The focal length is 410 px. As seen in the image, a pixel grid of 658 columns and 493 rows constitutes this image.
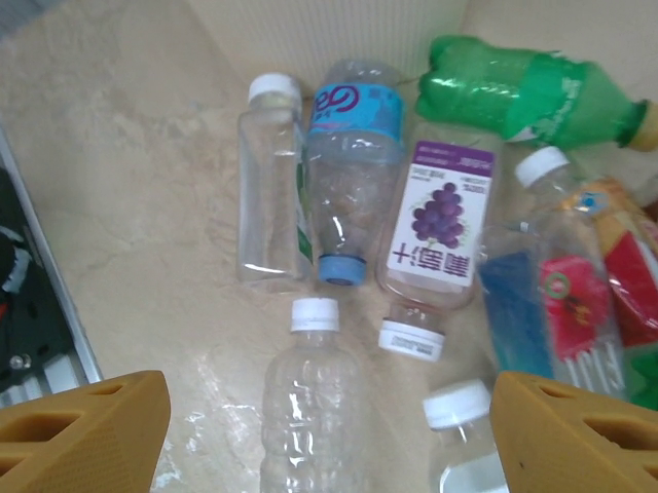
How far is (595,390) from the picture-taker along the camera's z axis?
0.203 metres

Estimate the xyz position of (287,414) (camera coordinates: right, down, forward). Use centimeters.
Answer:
(-2.2, 9.7, 22.9)

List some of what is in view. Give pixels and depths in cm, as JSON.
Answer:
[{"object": "smooth marbled counter", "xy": [123, 186], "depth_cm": 35.3}]

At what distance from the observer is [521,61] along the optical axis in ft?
0.876

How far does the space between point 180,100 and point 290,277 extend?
0.223 meters

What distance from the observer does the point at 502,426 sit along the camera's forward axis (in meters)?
0.089

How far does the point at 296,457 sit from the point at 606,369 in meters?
0.173

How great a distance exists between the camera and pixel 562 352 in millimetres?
203

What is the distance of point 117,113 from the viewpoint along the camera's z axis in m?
0.377

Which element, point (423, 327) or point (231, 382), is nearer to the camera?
point (423, 327)

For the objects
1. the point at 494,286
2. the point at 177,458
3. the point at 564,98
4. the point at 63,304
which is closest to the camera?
the point at 494,286

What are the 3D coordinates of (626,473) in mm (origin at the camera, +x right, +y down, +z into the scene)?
(41, 31, 54)

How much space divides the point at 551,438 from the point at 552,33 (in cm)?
36.5

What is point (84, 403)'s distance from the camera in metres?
0.075

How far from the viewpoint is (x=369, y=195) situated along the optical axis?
11.05 inches

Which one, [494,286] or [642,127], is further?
[642,127]

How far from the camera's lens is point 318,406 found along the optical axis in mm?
238

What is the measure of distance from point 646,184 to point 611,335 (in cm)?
12.7
